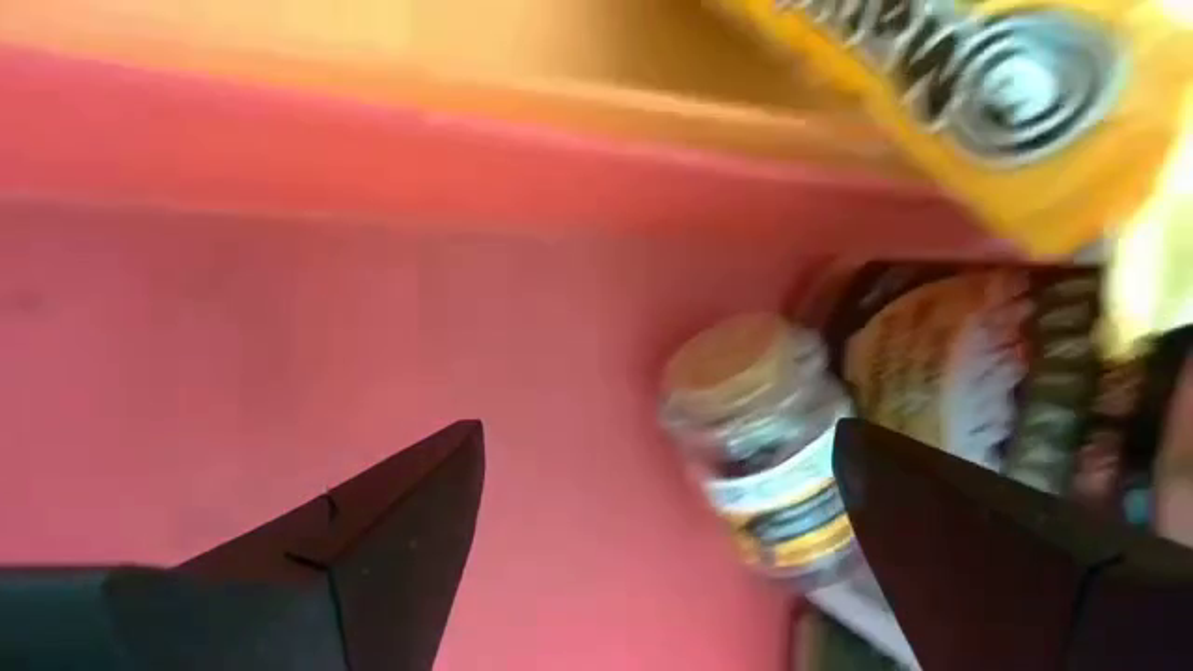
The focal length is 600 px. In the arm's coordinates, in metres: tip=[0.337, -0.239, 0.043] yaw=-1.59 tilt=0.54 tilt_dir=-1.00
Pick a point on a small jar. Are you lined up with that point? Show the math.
Small jar: at (765, 457)
Going straight down, the gripper lands at: (568, 404)
Error right in the picture: about 0.028 m
Error up in the picture: about -0.007 m
Picture right, in the arm's axes = (cos(yaw), sin(yaw)) = (cos(-1.59), sin(-1.59)) = (-0.019, -1.000)
Picture up, in the arm's axes = (-sin(yaw), cos(yaw)) = (1.000, -0.019)
Move = error right * picture right + error up * picture up = 0.028 * (-0.019, -1.000) + (-0.007) * (1.000, -0.019) = (-0.008, -0.028) m
New position = tip + move = (0.337, -0.239) + (-0.008, -0.028) = (0.329, -0.267) m
Length of the move = sqrt((-0.008)^2 + (-0.028)^2) = 0.029 m
Lined up (within 0.02 m)? 0.029 >= 0.02, so no
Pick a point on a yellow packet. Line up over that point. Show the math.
Yellow packet: at (932, 75)
Going straight down, the gripper lands at: (568, 404)
Error right in the picture: about 0.007 m
Error up in the picture: about 0.051 m
Picture right, in the arm's axes = (cos(yaw), sin(yaw)) = (cos(-1.59), sin(-1.59)) = (-0.019, -1.000)
Picture up, in the arm's axes = (-sin(yaw), cos(yaw)) = (1.000, -0.019)
Move = error right * picture right + error up * picture up = 0.007 * (-0.019, -1.000) + 0.051 * (1.000, -0.019) = (0.051, -0.008) m
New position = tip + move = (0.337, -0.239) + (0.051, -0.008) = (0.388, -0.247) m
Length of the move = sqrt(0.051^2 + (-0.008)^2) = 0.052 m
Already lined up (within 0.02 m)? 0.052 >= 0.02, so no
